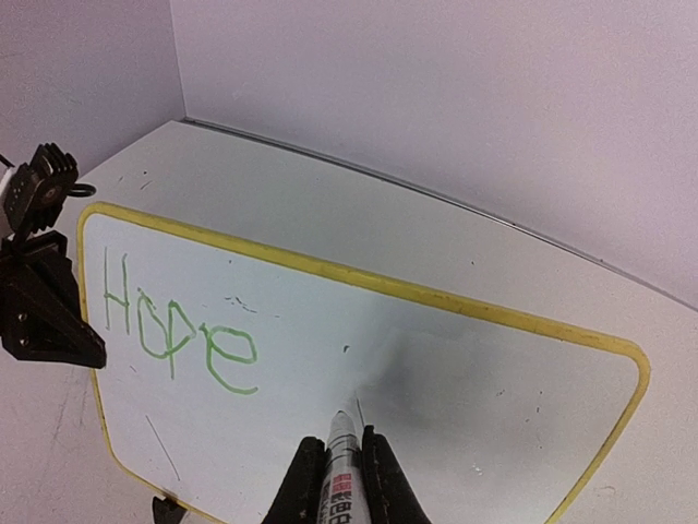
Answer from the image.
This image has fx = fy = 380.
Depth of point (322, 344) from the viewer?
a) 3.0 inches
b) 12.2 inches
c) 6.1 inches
c) 6.1 inches

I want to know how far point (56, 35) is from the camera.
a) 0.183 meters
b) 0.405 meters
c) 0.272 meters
b) 0.405 meters

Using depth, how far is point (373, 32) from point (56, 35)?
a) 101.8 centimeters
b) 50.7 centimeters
b) 50.7 centimeters

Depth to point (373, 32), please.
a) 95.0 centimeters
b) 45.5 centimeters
b) 45.5 centimeters

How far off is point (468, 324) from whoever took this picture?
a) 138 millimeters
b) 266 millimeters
a) 138 millimeters

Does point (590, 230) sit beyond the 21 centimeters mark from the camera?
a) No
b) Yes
b) Yes

